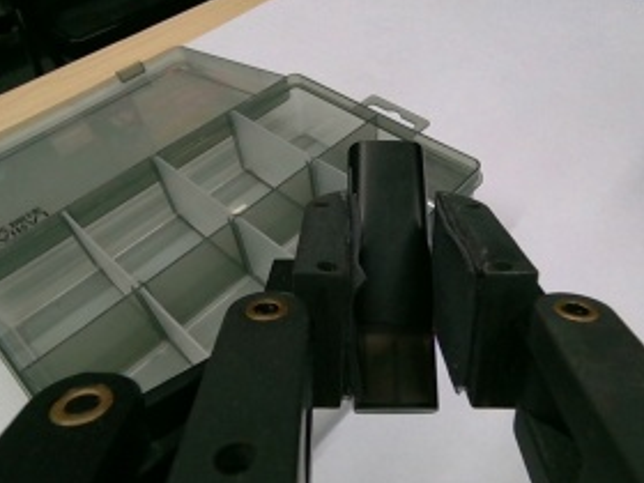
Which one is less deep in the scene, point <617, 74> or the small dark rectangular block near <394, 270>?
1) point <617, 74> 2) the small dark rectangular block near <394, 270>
2

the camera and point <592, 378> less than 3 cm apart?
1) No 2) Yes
1

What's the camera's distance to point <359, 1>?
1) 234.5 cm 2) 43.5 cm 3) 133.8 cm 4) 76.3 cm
2

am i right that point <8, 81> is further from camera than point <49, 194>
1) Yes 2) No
1

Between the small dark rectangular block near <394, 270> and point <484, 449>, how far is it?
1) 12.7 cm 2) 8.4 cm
1

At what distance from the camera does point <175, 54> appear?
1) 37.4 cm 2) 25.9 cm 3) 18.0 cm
1

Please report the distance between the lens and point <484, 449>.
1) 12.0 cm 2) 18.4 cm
2

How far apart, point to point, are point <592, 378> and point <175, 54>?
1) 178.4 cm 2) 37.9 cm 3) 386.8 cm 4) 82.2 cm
2

